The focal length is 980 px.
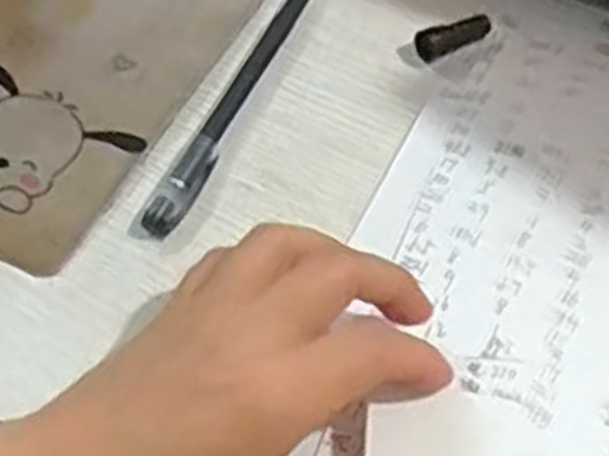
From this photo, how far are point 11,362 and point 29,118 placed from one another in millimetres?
104

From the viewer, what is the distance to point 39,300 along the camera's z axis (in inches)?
13.55

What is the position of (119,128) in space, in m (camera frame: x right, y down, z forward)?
(-0.074, -0.040, 0.386)

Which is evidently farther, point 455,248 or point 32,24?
point 32,24

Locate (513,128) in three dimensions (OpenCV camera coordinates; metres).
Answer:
(0.085, -0.041, 0.403)

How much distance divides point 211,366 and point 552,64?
0.223 metres

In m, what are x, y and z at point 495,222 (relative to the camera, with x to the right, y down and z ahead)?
(0.072, -0.002, 0.378)

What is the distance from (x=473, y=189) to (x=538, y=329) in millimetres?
62

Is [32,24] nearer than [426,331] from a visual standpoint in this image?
No

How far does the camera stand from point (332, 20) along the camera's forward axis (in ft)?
1.397

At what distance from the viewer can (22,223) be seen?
35.9 centimetres

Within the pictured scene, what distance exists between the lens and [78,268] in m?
0.354

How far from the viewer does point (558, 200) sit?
0.385m

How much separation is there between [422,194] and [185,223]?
9.2 centimetres

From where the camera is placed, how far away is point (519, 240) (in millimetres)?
374

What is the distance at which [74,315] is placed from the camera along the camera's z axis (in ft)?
1.129

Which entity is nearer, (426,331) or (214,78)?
(426,331)

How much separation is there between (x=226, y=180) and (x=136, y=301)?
0.060 meters

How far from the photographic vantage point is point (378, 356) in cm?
29.4

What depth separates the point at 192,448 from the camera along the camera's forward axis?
266mm

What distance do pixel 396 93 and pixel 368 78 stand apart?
0.044 ft
